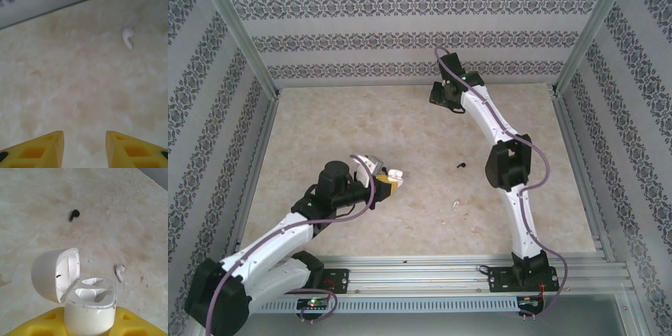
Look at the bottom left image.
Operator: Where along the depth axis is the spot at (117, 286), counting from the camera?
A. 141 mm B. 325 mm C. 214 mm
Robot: B
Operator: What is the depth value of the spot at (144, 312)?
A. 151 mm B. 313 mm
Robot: B
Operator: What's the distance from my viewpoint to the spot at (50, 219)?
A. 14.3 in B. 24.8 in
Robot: A
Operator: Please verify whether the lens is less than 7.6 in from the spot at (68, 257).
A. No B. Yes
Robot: B
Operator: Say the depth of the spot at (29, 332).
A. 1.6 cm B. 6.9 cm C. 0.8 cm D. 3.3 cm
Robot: B
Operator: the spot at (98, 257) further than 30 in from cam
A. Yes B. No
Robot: B
